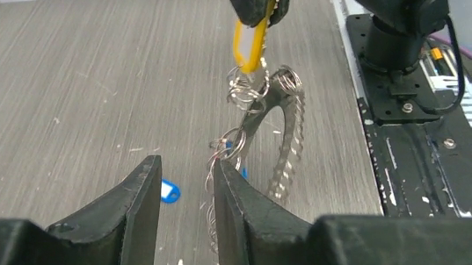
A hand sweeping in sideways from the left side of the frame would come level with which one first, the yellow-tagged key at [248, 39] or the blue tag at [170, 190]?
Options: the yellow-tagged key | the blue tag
the blue tag
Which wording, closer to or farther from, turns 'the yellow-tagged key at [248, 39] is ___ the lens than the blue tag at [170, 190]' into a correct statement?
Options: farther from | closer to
closer to
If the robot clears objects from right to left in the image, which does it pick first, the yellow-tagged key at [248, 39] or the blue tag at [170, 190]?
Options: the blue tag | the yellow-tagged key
the yellow-tagged key
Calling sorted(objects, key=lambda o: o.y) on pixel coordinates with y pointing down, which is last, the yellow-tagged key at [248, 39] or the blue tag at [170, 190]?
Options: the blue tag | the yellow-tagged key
the blue tag
